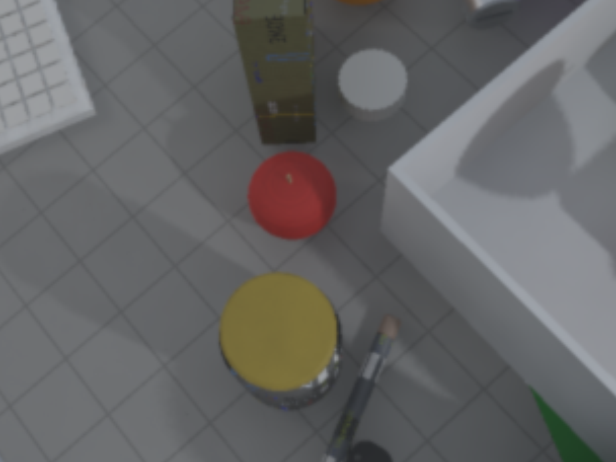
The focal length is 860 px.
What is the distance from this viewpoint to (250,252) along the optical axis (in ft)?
1.956

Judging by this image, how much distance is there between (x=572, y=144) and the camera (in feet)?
1.990

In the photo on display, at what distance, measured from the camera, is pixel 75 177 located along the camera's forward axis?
0.618 m

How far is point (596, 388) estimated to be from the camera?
0.459 meters

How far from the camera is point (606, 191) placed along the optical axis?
23.47 inches

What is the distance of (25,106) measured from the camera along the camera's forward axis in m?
0.621

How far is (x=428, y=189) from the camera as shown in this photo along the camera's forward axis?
0.576 meters

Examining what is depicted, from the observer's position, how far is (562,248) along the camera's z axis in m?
0.586

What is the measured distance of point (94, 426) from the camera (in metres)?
0.566
